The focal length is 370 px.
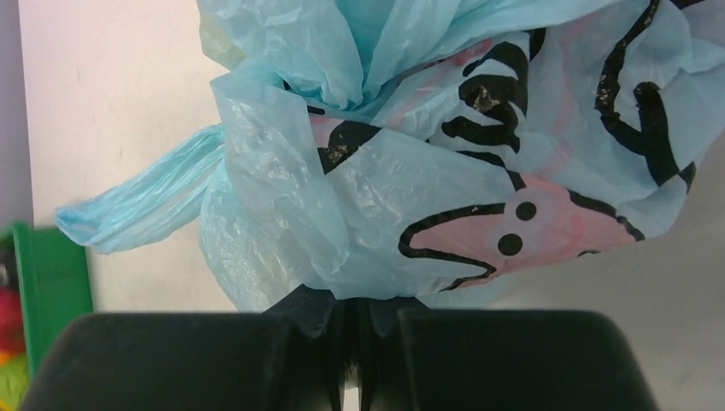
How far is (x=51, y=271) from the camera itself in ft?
1.307

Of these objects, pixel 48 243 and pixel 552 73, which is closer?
pixel 552 73

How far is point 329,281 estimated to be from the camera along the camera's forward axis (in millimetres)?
95

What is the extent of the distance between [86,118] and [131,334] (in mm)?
492

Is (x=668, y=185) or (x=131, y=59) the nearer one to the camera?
(x=668, y=185)

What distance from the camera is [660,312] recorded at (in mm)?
134

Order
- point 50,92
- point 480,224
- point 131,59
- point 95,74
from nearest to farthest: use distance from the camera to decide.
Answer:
point 480,224 → point 131,59 → point 95,74 → point 50,92

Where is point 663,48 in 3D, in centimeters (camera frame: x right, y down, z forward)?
(8.4, -4.3, 10.1)

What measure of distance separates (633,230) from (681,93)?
1.69 inches

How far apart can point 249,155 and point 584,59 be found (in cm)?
9.5

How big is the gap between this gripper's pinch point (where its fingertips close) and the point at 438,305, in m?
0.051

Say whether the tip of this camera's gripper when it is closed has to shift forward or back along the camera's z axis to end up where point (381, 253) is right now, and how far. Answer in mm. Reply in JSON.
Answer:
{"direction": "back", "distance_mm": 57}

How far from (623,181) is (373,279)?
0.231ft

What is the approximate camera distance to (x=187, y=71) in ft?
0.976

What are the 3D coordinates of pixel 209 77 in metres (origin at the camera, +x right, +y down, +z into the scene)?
(-0.114, -0.097, 0.281)

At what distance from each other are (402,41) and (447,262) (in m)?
0.056

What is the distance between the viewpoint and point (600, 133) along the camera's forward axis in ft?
0.328

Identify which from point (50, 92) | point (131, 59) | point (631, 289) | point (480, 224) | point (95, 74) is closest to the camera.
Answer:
point (480, 224)

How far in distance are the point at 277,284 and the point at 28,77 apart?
63.0 cm

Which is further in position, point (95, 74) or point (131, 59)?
point (95, 74)

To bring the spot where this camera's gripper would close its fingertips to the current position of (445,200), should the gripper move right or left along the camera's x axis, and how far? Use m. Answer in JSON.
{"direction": "right", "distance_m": 0.023}

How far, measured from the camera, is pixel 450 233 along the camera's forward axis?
9.0 centimetres

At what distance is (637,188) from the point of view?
0.095 m

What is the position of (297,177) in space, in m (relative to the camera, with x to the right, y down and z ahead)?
(-0.015, -0.007, 0.093)

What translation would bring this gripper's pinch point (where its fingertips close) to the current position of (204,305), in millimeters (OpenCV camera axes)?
(-122, 63, 149)

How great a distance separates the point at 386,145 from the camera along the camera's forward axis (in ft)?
0.289

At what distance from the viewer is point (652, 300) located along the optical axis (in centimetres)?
13.6
